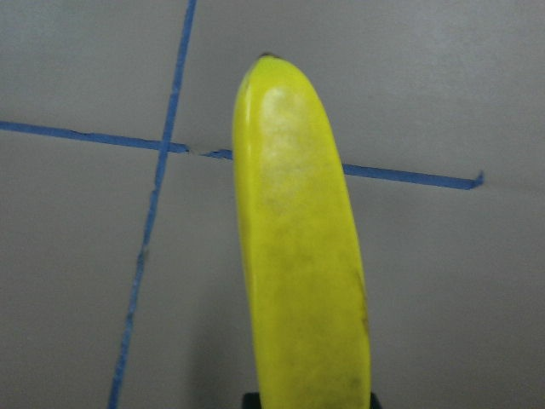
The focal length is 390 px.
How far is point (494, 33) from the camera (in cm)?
37.7
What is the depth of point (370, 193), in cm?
37.4
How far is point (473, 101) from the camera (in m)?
0.371
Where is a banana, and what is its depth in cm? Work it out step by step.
Position in the image: (303, 270)
Endpoints: (241, 241), (354, 226)
Span in the image = √((354 − 241)² + (241 − 226)²) = 114 px
Actual span ≈ 3.8 cm
Distance from the camera = focal length × actual span / span in the image = 390 × 3.8 / 114 = 13.0 cm
